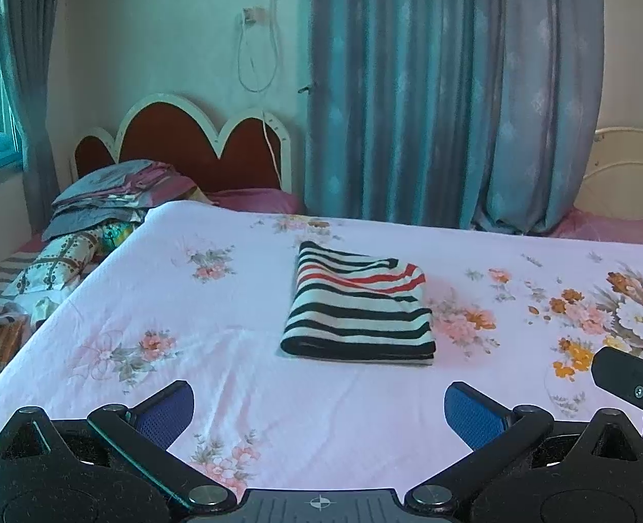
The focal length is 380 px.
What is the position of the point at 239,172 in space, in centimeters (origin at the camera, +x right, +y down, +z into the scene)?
(-43.1, -47.9, 197.6)

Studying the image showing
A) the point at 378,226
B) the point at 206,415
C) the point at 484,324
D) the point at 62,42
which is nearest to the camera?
the point at 206,415

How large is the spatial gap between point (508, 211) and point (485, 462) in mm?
1959

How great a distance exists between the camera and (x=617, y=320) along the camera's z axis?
0.608 meters

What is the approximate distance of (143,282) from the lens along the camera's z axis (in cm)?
68.9

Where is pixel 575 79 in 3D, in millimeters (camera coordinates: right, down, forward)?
(1268, -955, 1466)

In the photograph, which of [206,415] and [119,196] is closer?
[206,415]

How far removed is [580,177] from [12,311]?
2574 mm

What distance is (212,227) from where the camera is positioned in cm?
88.2

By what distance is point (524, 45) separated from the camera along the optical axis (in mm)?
1462

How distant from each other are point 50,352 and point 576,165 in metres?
2.190

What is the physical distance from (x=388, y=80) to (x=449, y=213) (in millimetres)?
756

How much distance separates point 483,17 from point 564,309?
5.050 feet

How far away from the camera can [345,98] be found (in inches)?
68.00

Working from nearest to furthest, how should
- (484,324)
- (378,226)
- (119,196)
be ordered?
(484,324) → (378,226) → (119,196)

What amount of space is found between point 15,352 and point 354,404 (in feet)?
3.227

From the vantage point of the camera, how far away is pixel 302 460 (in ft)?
1.262

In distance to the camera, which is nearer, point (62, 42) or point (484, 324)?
point (484, 324)

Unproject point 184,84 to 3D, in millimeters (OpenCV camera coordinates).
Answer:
(-734, -974, 1834)

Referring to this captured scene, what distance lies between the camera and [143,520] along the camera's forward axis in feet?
0.158

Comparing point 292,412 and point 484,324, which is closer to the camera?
point 292,412

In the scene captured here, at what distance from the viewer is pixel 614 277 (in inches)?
29.68

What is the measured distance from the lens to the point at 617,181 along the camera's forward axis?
172.0 cm
